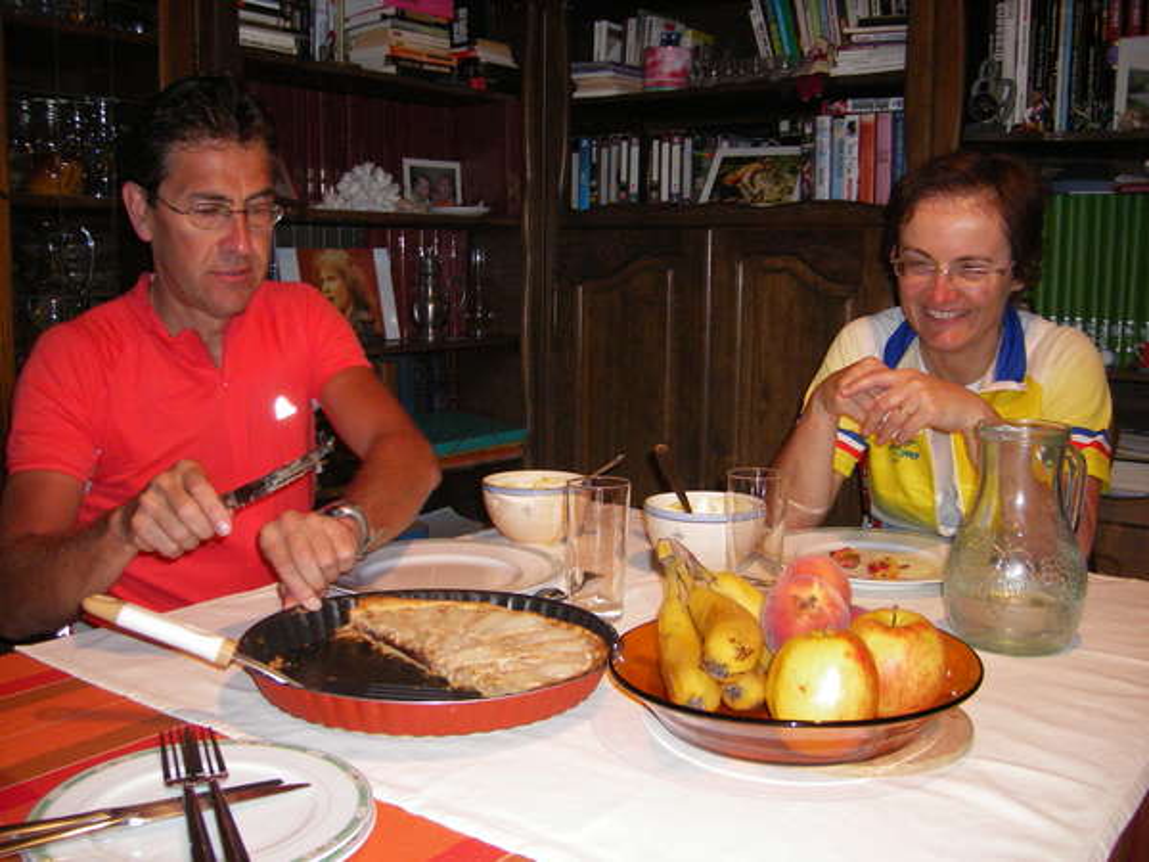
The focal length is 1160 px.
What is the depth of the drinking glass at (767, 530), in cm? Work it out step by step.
Edge pixels: (750, 466), (765, 586)
Real size ≈ 12.5 cm
Apparent size = √((765 − 750)² + (586 − 466)²) = 121 px
Distance from the camera = focal length × real size / apparent size = 1160 × 12.5 / 121 = 119.8 cm
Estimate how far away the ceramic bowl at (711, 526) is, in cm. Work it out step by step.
Edge pixels: (644, 526), (763, 530)
Real size ≈ 12.7 cm
Apparent size = √((763 − 644)² + (530 − 526)²) = 119 px
Distance from the camera = focal length × real size / apparent size = 1160 × 12.7 / 119 = 123.8 cm
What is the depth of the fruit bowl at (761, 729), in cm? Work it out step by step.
Edge pixels: (611, 673), (980, 687)
Real size ≈ 26.0 cm
Apparent size = √((980 − 611)² + (687 − 673)²) = 369 px
Distance from the camera = focal length × real size / apparent size = 1160 × 26.0 / 369 = 81.7 cm
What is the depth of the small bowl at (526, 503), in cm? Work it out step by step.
Edge pixels: (482, 478), (581, 478)
Real size ≈ 11.9 cm
Apparent size = 581 − 482 = 99 px
Distance from the camera = focal length × real size / apparent size = 1160 × 11.9 / 99 = 139.4 cm
